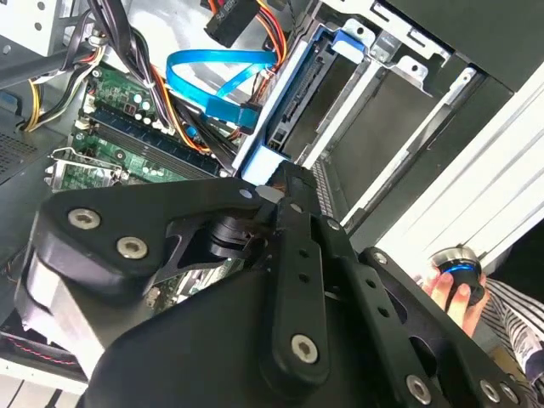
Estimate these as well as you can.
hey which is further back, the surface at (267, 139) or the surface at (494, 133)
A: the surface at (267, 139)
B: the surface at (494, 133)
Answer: B
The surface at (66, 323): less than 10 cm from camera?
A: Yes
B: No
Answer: A
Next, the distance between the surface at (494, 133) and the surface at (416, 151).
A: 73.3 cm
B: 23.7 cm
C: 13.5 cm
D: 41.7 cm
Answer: B
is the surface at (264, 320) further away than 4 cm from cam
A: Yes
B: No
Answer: A
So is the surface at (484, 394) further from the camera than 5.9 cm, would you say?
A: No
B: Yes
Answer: B
